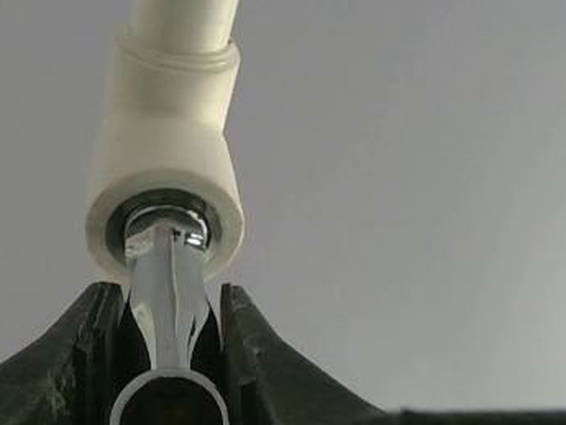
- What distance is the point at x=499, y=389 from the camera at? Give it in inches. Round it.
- About 30 in
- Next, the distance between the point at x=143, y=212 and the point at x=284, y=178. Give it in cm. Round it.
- About 43 cm
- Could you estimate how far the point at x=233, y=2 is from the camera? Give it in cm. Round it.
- About 15 cm
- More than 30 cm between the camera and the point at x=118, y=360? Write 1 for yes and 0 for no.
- 0
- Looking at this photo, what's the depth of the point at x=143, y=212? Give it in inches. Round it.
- About 6 in
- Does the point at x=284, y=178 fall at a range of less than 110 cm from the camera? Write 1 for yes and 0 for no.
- 1
